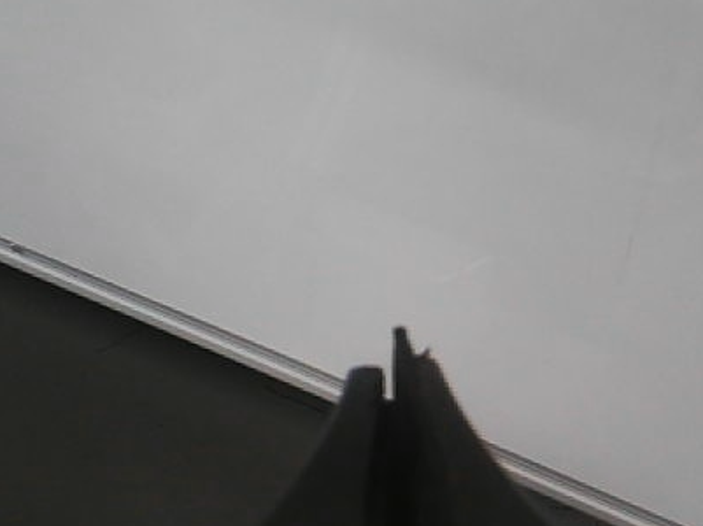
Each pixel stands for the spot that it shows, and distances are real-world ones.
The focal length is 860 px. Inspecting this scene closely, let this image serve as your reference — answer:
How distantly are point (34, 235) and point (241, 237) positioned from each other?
149mm

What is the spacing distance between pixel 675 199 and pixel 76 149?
0.34 metres

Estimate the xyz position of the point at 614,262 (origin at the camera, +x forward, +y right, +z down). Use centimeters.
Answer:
(42.7, 13.1, 0.0)

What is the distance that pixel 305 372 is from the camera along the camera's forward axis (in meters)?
0.53

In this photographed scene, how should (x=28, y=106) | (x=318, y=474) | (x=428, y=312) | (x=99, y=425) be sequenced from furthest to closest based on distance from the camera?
(x=99, y=425), (x=28, y=106), (x=428, y=312), (x=318, y=474)

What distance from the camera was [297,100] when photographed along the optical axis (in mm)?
451

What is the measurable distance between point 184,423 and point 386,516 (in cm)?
120.1

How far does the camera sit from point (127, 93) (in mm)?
487

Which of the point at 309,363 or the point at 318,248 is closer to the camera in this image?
the point at 318,248

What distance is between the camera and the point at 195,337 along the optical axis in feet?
1.79

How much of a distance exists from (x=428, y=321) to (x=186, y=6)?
0.21 m

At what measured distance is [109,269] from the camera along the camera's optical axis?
550 millimetres

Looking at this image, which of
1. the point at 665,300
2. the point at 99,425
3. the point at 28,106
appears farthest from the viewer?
the point at 99,425

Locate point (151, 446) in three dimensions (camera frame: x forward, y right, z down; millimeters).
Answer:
(1234, -275, 251)

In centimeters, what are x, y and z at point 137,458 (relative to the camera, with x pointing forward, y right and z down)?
(122.6, -29.2, 26.6)

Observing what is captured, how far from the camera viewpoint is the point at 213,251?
51.4 centimetres

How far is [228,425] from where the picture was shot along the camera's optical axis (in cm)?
124.7

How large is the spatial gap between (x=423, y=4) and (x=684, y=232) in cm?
16.6

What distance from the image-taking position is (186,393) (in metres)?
1.27

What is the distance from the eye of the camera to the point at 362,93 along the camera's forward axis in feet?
1.43

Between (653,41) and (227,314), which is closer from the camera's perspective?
(653,41)

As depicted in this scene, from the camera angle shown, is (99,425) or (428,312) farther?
(99,425)

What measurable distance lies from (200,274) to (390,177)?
0.468 feet
